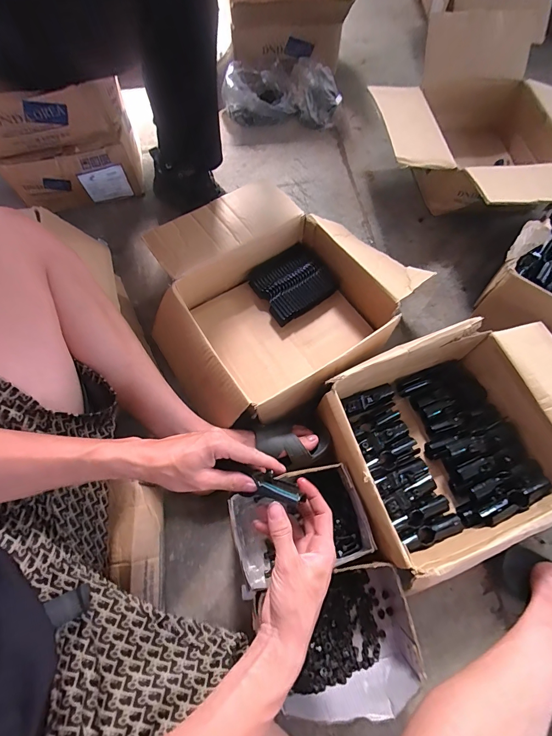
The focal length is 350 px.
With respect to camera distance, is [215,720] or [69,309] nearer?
[215,720]

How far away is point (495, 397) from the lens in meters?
0.659

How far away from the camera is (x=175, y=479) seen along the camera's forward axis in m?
0.380

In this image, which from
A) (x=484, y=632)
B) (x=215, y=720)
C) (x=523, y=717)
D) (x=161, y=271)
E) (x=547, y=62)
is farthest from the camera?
(x=547, y=62)

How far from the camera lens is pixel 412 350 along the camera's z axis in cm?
60.1

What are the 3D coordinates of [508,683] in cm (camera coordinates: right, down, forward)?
(28.1, 38.1, 42.4)

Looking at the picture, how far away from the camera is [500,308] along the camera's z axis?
69.4 centimetres

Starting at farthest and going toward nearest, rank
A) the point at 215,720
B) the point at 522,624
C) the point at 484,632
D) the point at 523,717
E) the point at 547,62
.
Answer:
the point at 547,62
the point at 484,632
the point at 522,624
the point at 523,717
the point at 215,720

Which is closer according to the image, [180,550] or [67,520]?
[67,520]

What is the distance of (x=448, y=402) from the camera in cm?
66.1

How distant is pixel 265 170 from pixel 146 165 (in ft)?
1.098

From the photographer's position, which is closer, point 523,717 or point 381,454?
point 523,717

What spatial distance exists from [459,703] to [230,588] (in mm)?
330

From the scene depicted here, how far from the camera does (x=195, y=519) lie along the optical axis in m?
0.608

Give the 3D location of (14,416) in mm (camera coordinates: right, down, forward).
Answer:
(-293, 54, 393)

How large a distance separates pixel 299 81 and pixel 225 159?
31.9 cm

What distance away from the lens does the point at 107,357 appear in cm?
50.1

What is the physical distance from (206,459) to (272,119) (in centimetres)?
104.7

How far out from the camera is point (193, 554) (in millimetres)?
589

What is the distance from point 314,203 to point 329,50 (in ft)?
1.894

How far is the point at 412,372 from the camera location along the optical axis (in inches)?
26.74

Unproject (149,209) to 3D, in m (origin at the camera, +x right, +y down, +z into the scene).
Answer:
(-0.327, -0.409, 0.907)

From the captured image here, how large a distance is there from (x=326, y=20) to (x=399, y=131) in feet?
1.424
